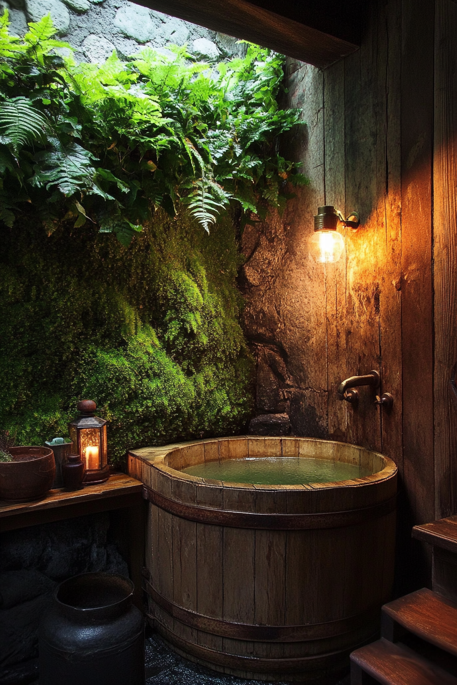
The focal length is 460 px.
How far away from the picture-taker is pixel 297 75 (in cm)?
352

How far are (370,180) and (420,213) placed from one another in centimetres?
48

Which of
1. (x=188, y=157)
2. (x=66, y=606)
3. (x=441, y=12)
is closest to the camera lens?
(x=66, y=606)

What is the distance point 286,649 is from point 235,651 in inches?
10.1

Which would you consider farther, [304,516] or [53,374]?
[53,374]

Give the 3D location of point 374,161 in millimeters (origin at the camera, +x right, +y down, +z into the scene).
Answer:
(923, -1149, 2902)

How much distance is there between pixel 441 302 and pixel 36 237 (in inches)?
93.2

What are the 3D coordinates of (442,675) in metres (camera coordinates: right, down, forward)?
(0.76, 1.17, 1.61)

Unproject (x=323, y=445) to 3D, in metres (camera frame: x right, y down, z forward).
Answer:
(0.67, 0.72, 3.21)

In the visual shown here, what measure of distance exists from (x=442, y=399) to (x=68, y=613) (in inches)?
83.5

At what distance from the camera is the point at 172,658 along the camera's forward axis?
8.16 feet

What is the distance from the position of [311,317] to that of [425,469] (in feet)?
4.32

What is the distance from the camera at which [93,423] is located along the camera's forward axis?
8.98 feet

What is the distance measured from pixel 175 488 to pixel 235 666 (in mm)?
917

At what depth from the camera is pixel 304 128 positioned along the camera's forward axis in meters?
3.46

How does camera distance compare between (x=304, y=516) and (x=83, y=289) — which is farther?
(x=83, y=289)

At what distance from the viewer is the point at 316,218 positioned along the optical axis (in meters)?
2.95

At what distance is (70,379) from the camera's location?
9.50ft

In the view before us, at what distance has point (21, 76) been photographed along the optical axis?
2.54 meters

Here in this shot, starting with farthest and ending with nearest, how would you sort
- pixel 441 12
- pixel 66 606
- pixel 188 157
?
pixel 188 157
pixel 441 12
pixel 66 606

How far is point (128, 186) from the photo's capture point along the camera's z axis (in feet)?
9.22

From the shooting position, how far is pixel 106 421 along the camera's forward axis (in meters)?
2.85

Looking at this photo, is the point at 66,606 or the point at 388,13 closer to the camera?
the point at 66,606
